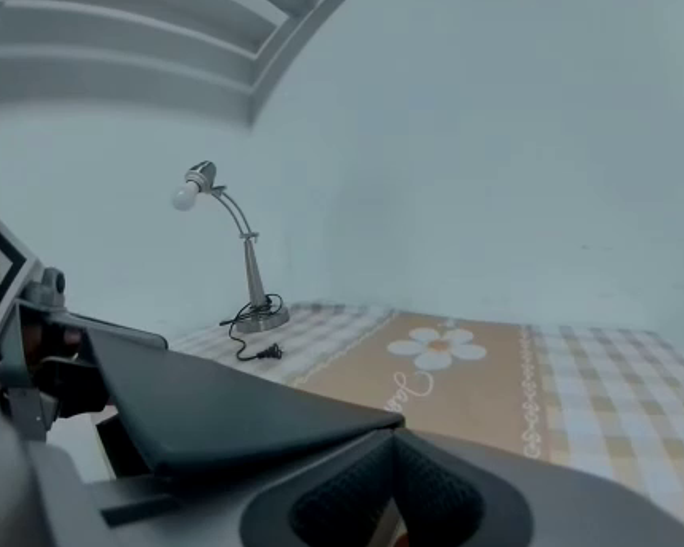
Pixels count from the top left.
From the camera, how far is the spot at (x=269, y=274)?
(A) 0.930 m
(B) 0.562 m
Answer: (A)
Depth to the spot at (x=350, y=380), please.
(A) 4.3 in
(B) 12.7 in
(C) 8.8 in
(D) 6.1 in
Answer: (B)
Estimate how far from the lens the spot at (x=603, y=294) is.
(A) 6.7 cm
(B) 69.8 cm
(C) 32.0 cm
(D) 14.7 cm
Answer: (C)
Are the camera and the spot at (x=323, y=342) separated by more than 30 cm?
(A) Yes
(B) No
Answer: (A)
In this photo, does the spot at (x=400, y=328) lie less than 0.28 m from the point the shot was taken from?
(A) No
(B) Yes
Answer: (A)
